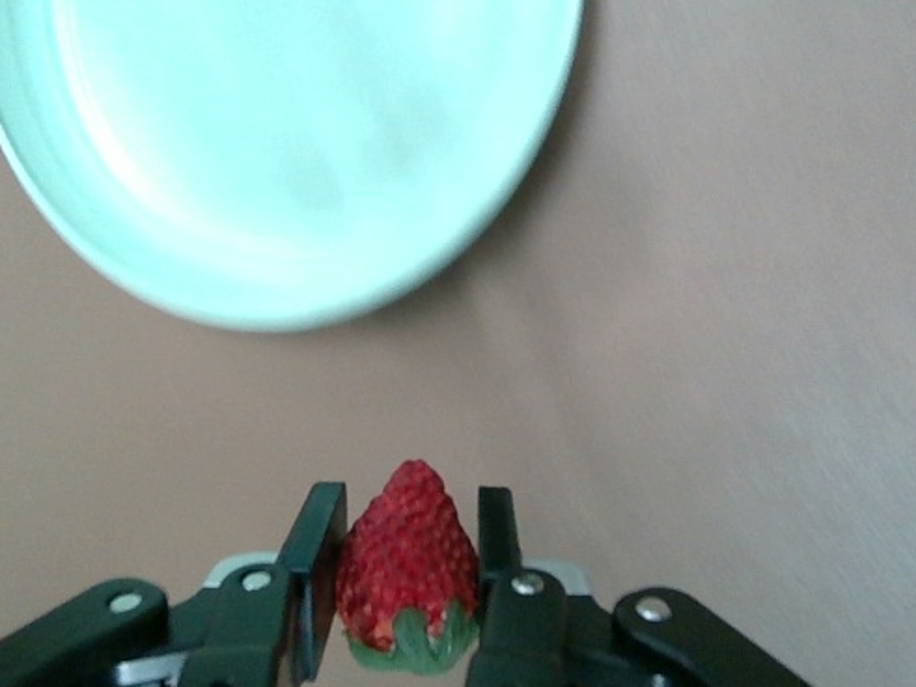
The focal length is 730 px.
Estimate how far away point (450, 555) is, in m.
0.136
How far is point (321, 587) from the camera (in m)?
0.134
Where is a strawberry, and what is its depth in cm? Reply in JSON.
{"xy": [407, 570], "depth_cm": 13.1}
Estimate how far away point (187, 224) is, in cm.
23.7
